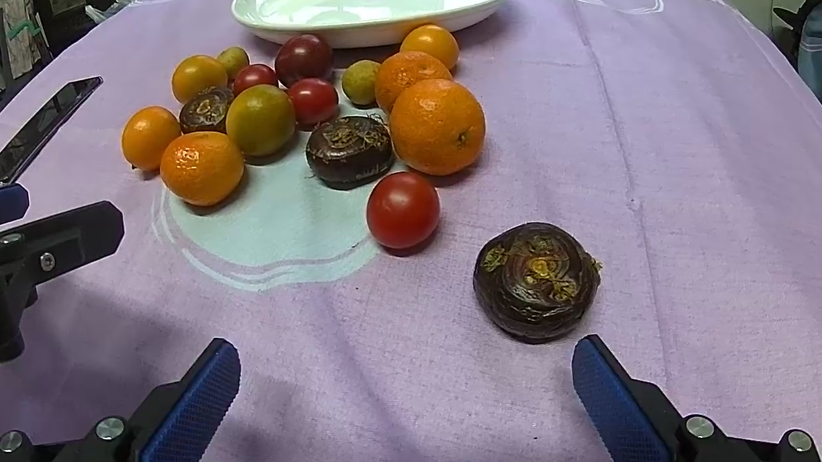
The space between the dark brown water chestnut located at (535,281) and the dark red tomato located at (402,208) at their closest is 24 millimeters.
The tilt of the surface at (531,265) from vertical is 82°.
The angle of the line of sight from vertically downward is 39°.
